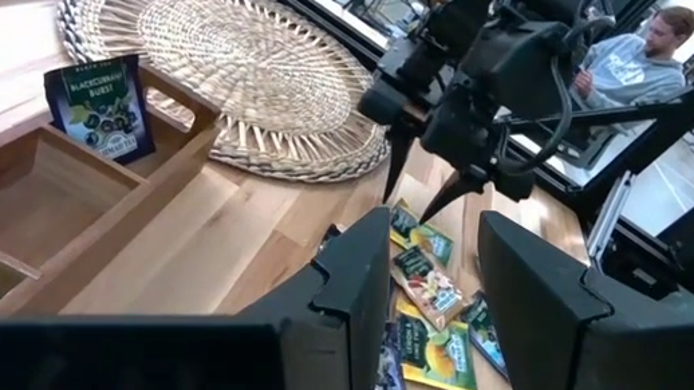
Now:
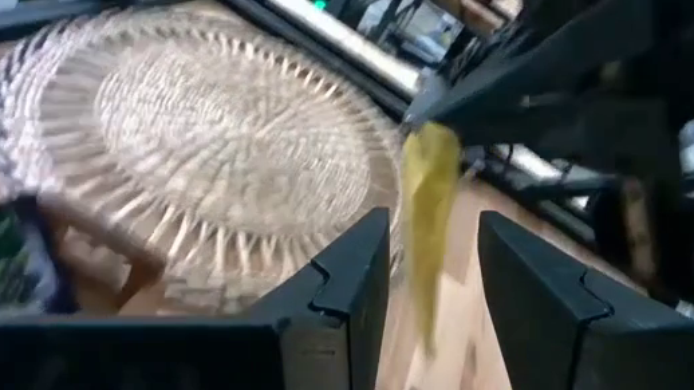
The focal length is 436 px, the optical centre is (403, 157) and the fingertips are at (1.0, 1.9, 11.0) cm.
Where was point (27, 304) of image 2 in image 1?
[128, 134]
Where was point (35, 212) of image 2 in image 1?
[136, 71]
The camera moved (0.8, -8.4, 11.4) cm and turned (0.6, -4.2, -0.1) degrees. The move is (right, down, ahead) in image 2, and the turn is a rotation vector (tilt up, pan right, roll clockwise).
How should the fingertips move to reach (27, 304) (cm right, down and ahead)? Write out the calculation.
In image 1: (128, 134)
Lens distortion: small
Without the rotation = (128, 134) rotated by (-0.6, 4.2, 0.1) degrees = (171, 139)
Parallax in y = 139 - 304 = -165 px
Pixels from centre = 139 - 157 = -18 px
Depth = (focal length · move down - pixels from centre · move ahead) / parallax = (436 · (-8.4) - (-18) · 11.4) / (-165) = (-3662.4 - (-205.2)) / (-165) = -3457.2 / (-165) = 21.0 cm
Right of the camera ≈ -18.4 cm
Down from the camera ≈ 7.2 cm
From the fingertips = (right, down, depth) - fingertips = (-18.4, 7.2, 21.0) - (1.0, 1.9, 11.0) = (-19.4, 5.3, 10.0) cm
Would closing now pinch that exact spot? no
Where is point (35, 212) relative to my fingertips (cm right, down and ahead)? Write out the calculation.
In image 1: (136, 71)
Lens distortion: small
Without the rotation = (136, 71) rotated by (-0.6, 4.2, 0.1) degrees = (179, 79)
Parallax in x = 179 - 35 = 144 px
Pixels from centre = 179 - 403 = -224 px
Depth = (focal length · move right - pixels from centre · move ahead) / parallax = (436 · 0.8 - (-224) · 11.4) / 144 = (348.8 - (-2553.6)) / 144 = 2902.4 / 144 = 20.2 cm
Right of the camera ≈ -17.3 cm
Down from the camera ≈ 2.6 cm
From the fingertips = (right, down, depth) - fingertips = (-17.3, 2.6, 20.2) - (1.0, 1.9, 11.0) = (-18.3, 0.7, 9.2) cm
Would closing now pinch that exact spot? no
